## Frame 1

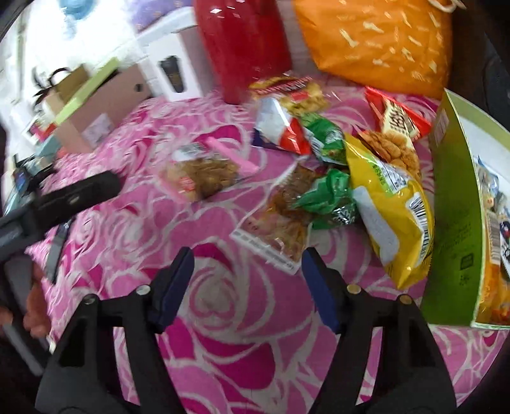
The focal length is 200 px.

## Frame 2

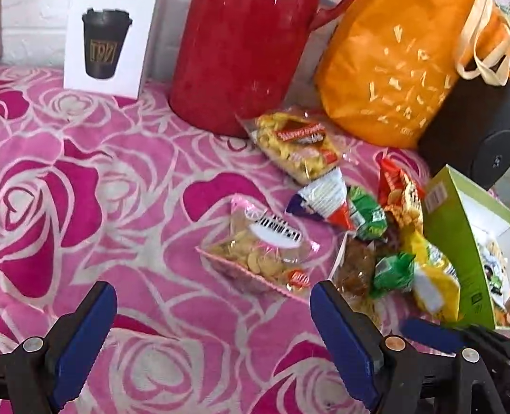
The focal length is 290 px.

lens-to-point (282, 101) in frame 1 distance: 7 in
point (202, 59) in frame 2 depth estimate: 10 in
